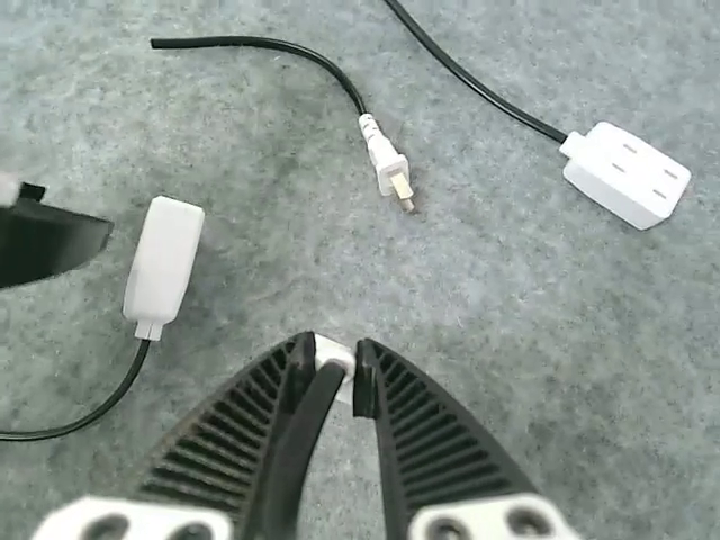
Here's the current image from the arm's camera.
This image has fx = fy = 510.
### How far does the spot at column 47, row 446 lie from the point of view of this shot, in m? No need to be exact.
0.20 meters

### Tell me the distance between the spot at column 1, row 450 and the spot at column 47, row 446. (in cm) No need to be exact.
2 centimeters

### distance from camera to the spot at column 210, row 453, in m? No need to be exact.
0.09 meters

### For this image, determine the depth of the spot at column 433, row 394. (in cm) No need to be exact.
11 centimeters

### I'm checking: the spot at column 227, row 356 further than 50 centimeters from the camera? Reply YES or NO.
NO

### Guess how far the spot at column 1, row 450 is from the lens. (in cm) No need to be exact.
20 centimeters

